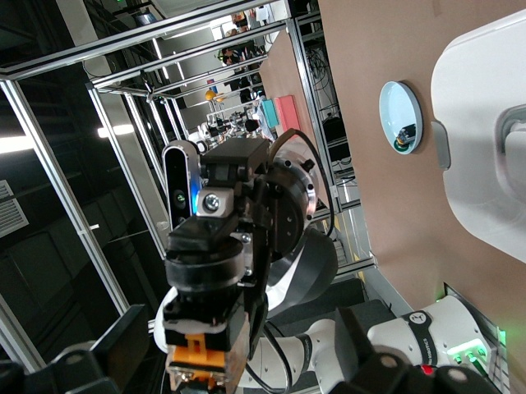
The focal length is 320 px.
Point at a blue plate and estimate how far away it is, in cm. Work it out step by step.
Position in the image: (400, 111)
Edge pixels: (395, 82), (407, 153)
Span in pixels = sqrt((407 - 395)**2 + (153 - 82)**2) = 72 px
Physical span ~ 17.4 cm
Distance from the camera = focal length * physical span / span in pixels = 320 * 17.4 / 72 = 77.3 cm
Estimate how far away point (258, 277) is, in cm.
22.2
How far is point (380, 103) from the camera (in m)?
0.85
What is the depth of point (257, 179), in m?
0.23
